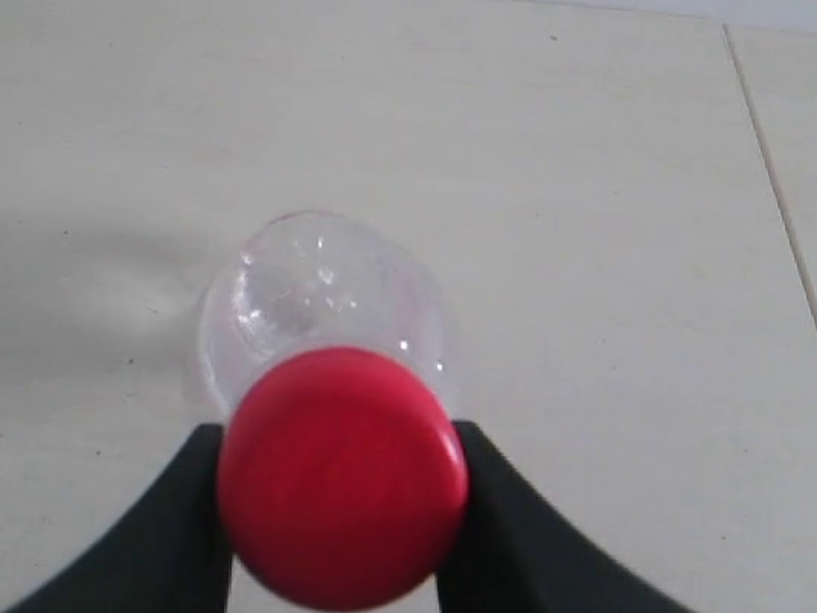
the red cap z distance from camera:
3.5 in
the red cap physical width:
1.2 in
